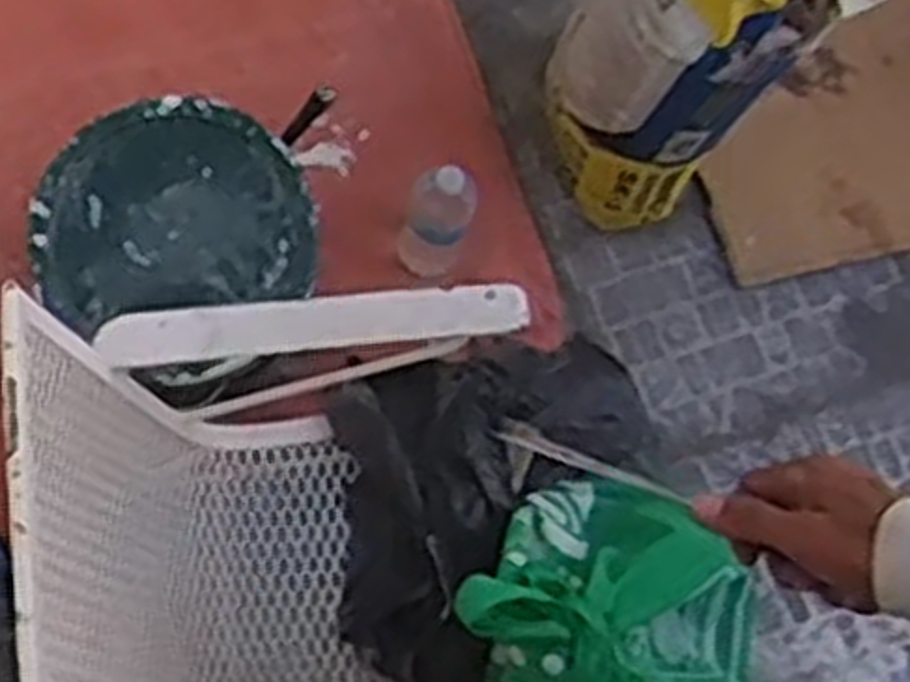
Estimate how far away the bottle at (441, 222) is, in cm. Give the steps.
Endpoints: (455, 164), (418, 278)
Actual span ≈ 14.4 cm
Span in the image = √((455 - 418)² + (278 - 164)²) = 120 px
Focal length ≈ 1450 px
Depth = focal length × actual span / span in the image = 1450 × 14.4 / 120 = 174.0 cm
